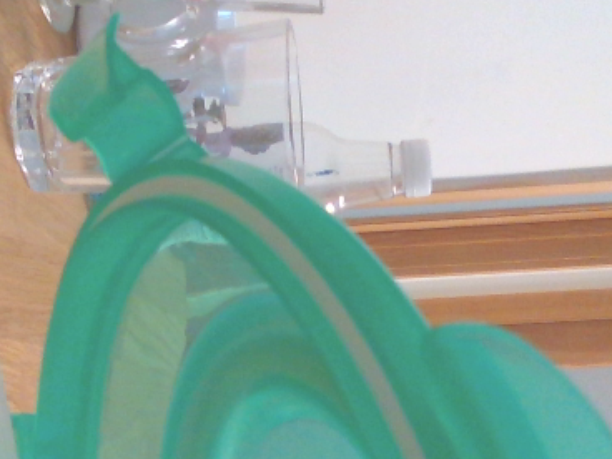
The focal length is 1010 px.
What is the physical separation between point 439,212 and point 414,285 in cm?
19.9

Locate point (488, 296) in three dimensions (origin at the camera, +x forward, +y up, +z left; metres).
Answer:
(2.252, -0.150, -0.402)

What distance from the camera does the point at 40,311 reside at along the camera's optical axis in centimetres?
50.5

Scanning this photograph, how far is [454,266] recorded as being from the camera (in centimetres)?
213.0

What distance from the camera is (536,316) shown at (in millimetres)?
2221

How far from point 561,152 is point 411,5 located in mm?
316

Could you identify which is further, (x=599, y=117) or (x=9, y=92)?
(x=599, y=117)

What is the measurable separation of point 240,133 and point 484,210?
5.429ft

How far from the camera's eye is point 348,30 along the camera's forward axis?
840 mm

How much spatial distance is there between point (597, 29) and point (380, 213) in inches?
49.77

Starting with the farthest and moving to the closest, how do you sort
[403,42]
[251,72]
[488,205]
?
[488,205]
[403,42]
[251,72]

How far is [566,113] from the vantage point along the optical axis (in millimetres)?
979

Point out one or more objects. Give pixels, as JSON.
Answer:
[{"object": "lid", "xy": [266, 454]}]

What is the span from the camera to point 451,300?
2.277m

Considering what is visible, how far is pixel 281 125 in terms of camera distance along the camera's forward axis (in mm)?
478

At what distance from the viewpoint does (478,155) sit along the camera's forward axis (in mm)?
1067

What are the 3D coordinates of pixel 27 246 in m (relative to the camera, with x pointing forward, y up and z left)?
(0.493, -0.009, 0.138)

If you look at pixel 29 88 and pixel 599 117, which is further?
pixel 599 117
